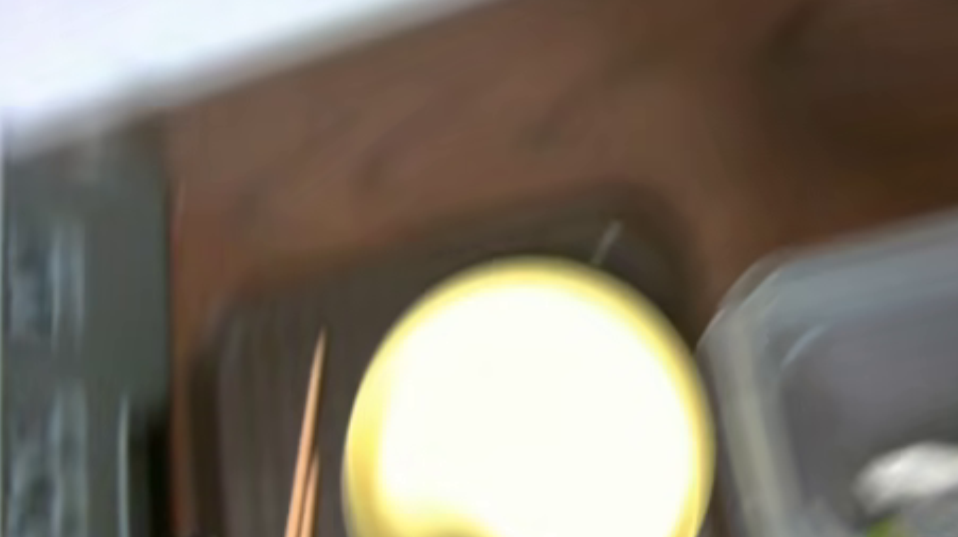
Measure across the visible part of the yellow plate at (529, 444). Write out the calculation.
Real size ≈ 18.8 cm
Edge pixels: (360, 392), (695, 532)
Size in pixels = √((695 - 360)² + (532 - 392)²) = 363 px
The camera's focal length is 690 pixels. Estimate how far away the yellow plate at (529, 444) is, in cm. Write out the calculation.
Distance from the camera = focal length × real size / size in pixels = 690 × 18.8 / 363 = 35.7 cm
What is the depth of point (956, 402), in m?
0.305
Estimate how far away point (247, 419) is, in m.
0.408
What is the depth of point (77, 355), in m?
0.378
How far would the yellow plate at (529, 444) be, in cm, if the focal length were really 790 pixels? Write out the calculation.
Distance from the camera = focal length × real size / size in pixels = 790 × 18.8 / 363 = 40.9 cm
